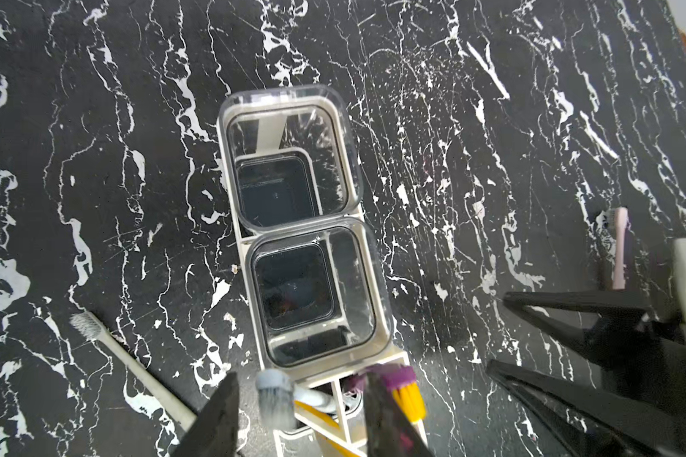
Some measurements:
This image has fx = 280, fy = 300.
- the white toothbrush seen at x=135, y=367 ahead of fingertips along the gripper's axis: 9.3 centimeters
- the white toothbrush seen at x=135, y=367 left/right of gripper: Left
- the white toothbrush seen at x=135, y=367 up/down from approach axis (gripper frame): Down 10.6 centimeters
